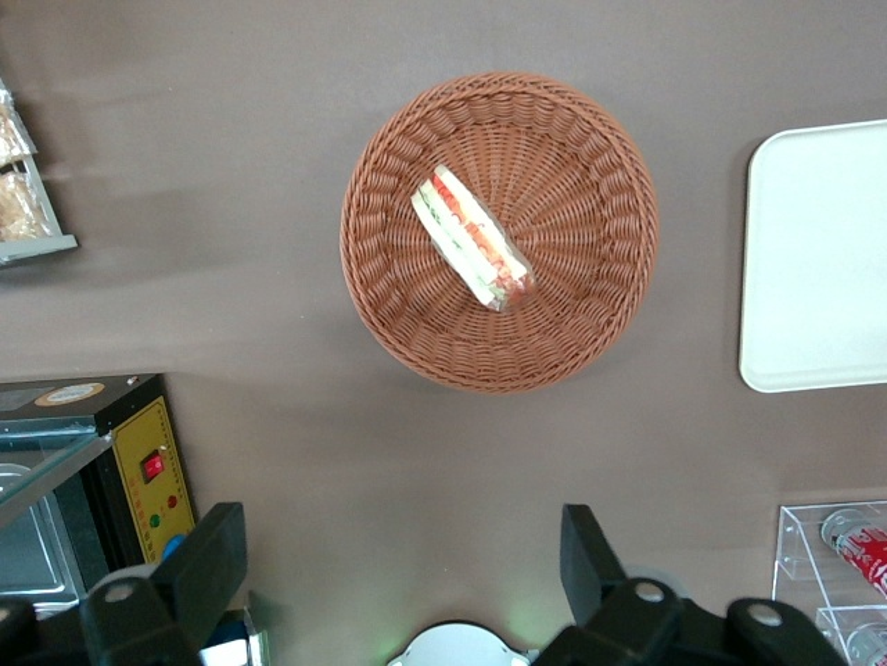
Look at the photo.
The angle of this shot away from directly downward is 15°.
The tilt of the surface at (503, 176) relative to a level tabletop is 1°.
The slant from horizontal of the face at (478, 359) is 54°.
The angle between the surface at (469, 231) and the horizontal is 43°.
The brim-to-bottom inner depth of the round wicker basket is 52 mm.
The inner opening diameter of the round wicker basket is 276 mm.
